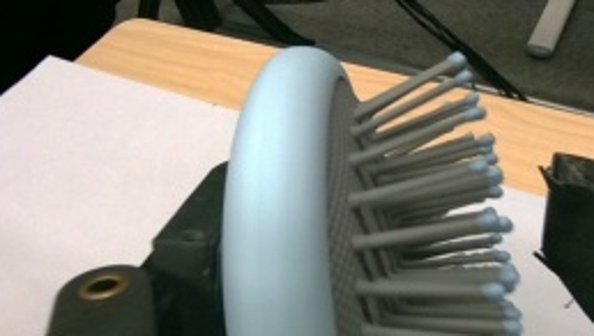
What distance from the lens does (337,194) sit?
77 mm

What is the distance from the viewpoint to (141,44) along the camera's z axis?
526mm

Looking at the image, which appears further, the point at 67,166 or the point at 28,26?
the point at 28,26

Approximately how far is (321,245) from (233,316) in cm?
1.5

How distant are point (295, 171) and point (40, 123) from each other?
433 mm

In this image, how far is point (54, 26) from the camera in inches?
52.98

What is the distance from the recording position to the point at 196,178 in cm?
37.1

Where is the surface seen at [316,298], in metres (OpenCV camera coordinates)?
(0.003, 0.017, 0.066)

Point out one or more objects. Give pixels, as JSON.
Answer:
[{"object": "grey bristles", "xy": [431, 228]}]

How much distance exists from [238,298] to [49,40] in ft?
4.78

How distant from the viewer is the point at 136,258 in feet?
1.11

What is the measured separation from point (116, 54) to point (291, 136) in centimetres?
49.8

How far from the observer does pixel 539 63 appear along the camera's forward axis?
1250 mm

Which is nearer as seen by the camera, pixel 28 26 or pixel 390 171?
pixel 390 171

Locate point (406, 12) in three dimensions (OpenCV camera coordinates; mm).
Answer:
(339, -479, 1502)

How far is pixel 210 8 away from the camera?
5.137ft

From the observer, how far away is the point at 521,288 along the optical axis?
26.4cm

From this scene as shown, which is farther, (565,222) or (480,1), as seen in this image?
(480,1)
